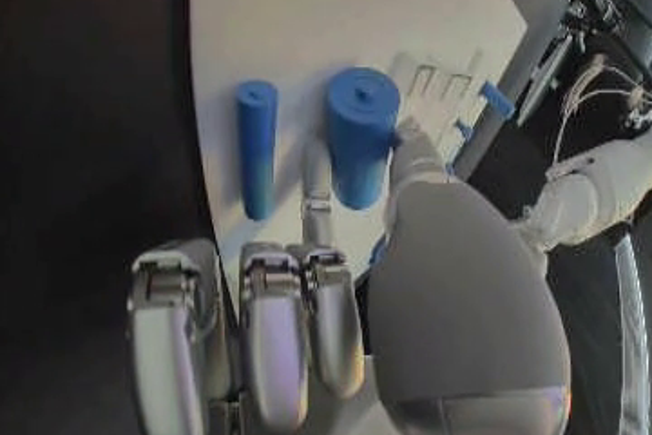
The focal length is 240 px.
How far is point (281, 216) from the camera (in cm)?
14.7
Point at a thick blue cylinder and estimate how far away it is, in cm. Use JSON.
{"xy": [361, 127], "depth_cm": 10.2}
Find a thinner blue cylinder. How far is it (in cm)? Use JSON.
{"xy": [256, 147], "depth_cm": 8.1}
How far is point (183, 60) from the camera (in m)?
0.061
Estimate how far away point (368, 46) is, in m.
0.109
